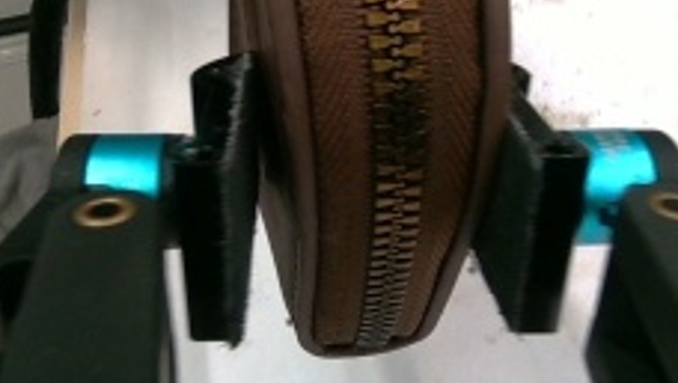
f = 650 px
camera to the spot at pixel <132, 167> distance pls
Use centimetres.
Roughly 8.8 cm.
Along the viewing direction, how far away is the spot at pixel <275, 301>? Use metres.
That's 0.200 m.
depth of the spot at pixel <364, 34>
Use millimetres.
Estimated at 85 mm.
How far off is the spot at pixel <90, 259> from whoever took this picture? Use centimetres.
6.5 cm, roughly.
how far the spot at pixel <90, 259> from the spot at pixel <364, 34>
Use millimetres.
About 45 mm apart.
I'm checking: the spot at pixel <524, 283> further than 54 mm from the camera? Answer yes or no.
yes
